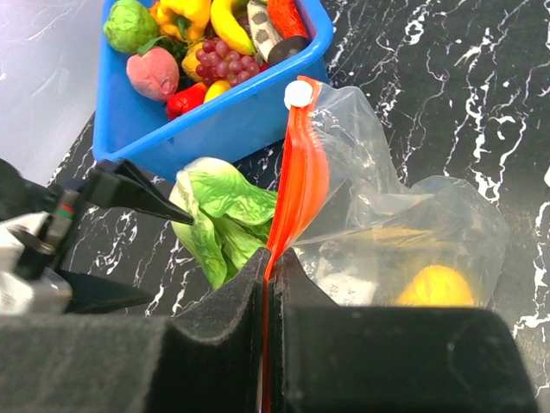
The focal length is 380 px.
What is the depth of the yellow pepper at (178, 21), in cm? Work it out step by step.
Physical size ≈ 7.4 cm
Edge pixels: (156, 21), (208, 21)
Apparent size = 208 − 156 = 52 px
Distance from the camera = focal length × physical size ÷ apparent size = 380 × 7.4 ÷ 52 = 54.1 cm
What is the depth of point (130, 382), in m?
0.030
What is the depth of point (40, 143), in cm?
69.2
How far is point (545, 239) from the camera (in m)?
0.332
